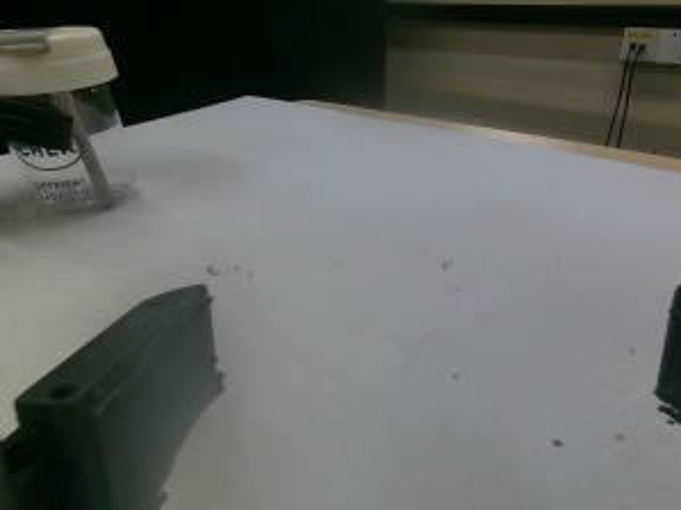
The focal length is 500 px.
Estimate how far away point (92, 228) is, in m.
0.33
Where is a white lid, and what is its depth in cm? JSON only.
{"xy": [23, 62], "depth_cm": 29.0}
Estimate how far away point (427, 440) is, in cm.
17.7
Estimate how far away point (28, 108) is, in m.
0.30
